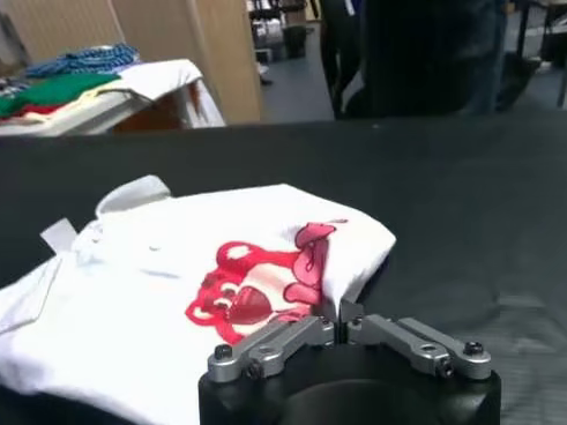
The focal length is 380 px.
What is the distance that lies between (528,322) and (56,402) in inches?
11.99

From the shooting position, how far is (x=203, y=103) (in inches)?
53.54

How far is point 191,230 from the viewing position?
285mm

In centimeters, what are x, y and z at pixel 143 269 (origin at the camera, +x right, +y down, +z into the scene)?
(-9.7, 4.0, 27.6)

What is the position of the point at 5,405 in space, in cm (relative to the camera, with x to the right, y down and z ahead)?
(-17.8, 12.5, 25.9)

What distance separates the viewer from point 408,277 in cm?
26.4

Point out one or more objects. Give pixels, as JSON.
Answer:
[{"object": "T-shirt", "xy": [166, 300]}]

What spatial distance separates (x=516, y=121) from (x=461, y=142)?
8.9 cm

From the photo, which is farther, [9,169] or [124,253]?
[9,169]

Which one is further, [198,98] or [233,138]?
[198,98]

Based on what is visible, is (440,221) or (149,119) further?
(149,119)

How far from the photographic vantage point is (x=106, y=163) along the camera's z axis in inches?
19.78

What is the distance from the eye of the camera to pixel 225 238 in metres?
0.273

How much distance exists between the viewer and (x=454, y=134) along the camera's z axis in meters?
0.431

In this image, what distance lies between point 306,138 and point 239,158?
0.089 metres

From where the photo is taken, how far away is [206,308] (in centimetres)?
25.7

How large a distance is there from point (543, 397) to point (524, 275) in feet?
0.296

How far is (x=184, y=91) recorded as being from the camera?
127.9cm
